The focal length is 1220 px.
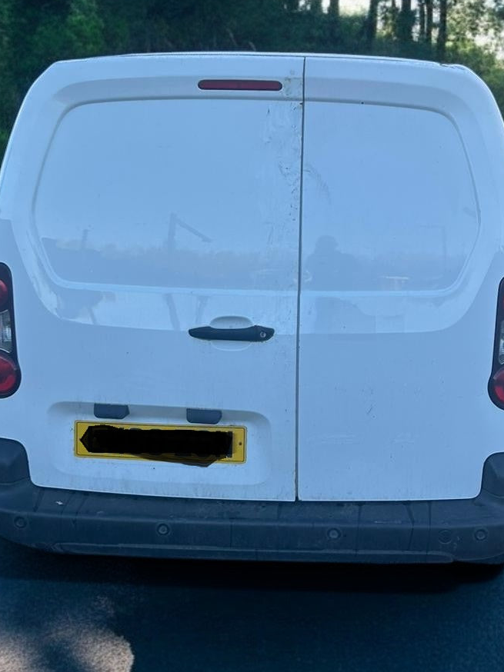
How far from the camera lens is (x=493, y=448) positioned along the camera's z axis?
402 cm

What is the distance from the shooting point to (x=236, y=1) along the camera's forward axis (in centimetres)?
3379

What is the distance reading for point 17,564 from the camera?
201 inches

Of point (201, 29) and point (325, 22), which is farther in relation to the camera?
point (325, 22)

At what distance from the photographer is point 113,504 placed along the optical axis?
4.06 meters

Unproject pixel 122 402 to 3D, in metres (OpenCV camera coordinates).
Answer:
(-0.42, 0.22, 4.02)

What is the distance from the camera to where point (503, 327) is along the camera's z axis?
398cm

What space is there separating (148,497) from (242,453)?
0.34 m

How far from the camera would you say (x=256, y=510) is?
13.1ft

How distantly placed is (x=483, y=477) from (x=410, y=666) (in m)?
0.68

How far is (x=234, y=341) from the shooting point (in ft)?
12.9

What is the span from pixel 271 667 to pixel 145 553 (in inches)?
22.0

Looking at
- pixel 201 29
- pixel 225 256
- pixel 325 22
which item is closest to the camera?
pixel 225 256

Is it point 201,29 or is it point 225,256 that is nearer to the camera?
point 225,256

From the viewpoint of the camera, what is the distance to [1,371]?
4.16m

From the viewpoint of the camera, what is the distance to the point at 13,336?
4.12 meters

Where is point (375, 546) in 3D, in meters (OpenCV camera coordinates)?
(0.40, 0.68, 3.95)

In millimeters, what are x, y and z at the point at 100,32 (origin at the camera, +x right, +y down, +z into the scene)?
(-3178, -6377, 25720)

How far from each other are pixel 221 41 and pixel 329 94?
3196cm

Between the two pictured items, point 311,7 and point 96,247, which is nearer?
point 96,247

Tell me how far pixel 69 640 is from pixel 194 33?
30.9m

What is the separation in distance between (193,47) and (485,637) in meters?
30.3

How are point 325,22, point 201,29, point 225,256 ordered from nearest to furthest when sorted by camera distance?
point 225,256
point 201,29
point 325,22
